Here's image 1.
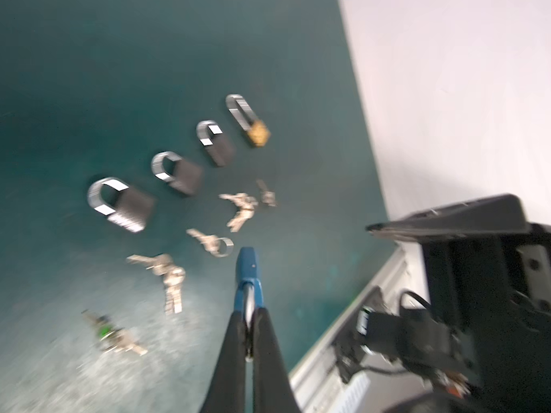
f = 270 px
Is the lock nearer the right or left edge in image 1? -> Left.
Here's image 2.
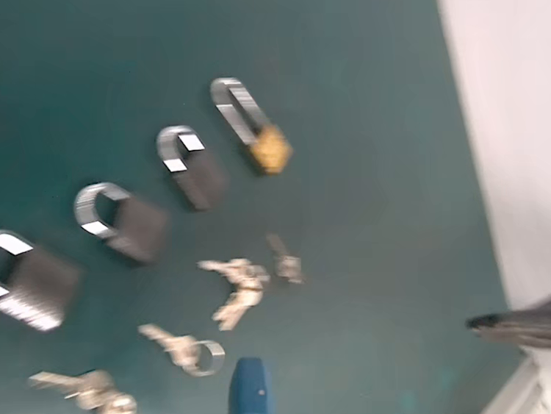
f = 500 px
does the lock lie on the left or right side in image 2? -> Left.
